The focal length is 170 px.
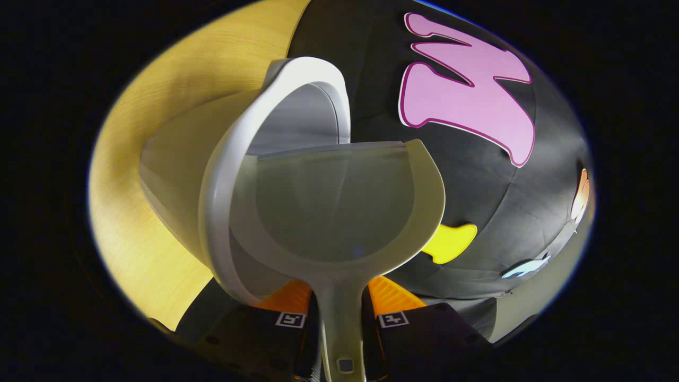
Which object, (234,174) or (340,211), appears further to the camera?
(340,211)

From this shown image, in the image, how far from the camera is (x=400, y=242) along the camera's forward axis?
14.0 cm

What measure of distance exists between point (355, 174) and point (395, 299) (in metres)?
0.128

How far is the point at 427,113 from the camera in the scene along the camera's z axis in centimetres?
25.4

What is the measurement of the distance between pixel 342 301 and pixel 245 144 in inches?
4.66

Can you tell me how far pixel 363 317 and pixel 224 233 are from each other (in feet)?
0.302

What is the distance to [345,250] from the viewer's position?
14.7 centimetres

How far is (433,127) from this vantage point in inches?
10.44

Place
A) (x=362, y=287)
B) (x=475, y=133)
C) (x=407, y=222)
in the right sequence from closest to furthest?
(x=362, y=287)
(x=407, y=222)
(x=475, y=133)

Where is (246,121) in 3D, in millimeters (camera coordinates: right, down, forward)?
(-47, -42, 67)

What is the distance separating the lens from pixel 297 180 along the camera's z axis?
16.5cm

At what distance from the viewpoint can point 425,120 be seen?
26.6 cm

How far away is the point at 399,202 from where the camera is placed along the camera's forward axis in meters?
0.156

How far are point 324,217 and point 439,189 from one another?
11.1 cm

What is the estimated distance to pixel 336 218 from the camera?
15.7 centimetres

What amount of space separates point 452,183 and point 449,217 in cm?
9.1

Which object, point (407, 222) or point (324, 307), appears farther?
point (407, 222)

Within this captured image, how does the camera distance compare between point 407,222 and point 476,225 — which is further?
point 476,225

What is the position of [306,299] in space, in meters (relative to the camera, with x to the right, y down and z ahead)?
(-0.022, 0.075, 0.086)

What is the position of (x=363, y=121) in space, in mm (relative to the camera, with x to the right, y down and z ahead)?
(49, -183, 334)

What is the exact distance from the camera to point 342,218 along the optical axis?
0.514 feet

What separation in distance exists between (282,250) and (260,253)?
0.027 meters

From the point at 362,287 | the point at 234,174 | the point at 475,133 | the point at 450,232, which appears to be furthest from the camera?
the point at 450,232
